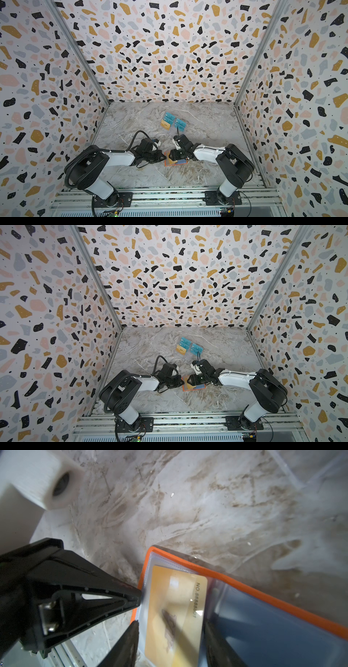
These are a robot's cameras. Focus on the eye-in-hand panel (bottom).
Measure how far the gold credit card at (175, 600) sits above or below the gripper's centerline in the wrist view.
up: 1.4cm

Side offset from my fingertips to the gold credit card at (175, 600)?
right: 0.4cm

